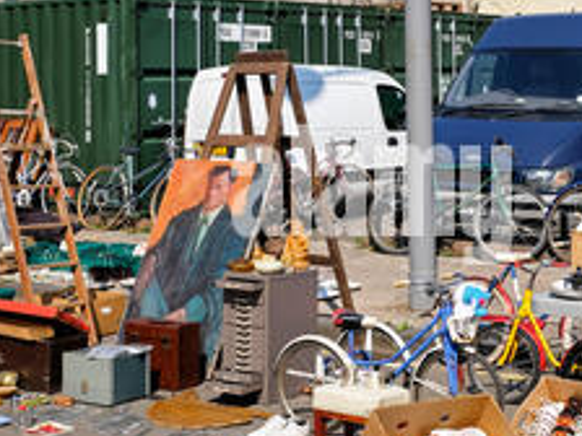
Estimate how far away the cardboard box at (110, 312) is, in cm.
1021.9
